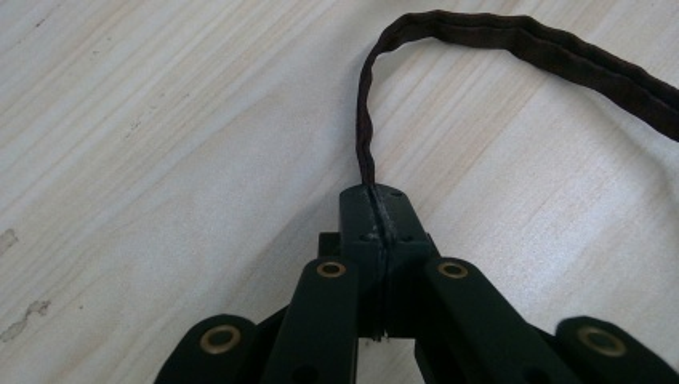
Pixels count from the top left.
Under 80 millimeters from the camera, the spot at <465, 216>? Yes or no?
No
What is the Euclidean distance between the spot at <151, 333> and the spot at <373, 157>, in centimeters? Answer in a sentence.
The vector from the spot at <151, 333> to the spot at <373, 157> has a length of 9.2 centimeters.
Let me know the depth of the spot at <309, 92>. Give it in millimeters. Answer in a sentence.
From the lens, the spot at <309, 92> is about 122 millimeters away.
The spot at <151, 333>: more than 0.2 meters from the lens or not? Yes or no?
No
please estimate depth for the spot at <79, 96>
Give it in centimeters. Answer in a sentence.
In camera coordinates, the spot at <79, 96> has a depth of 12.4 centimeters.
